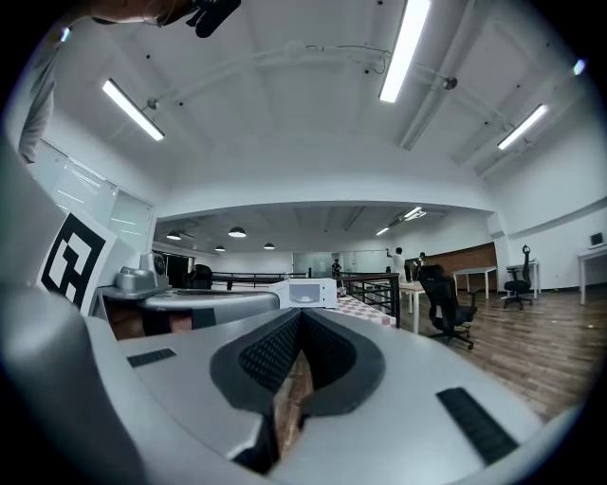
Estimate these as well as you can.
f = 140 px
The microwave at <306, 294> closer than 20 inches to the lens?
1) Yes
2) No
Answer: 2
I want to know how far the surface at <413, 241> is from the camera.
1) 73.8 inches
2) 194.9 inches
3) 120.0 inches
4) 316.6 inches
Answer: 2
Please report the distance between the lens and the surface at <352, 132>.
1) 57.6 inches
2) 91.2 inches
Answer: 2
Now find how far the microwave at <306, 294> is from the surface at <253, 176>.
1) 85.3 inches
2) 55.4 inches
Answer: 1
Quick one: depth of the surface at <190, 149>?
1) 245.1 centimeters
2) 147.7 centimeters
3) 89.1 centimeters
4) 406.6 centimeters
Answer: 1
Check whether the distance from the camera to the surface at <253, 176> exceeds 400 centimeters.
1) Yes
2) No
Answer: 2
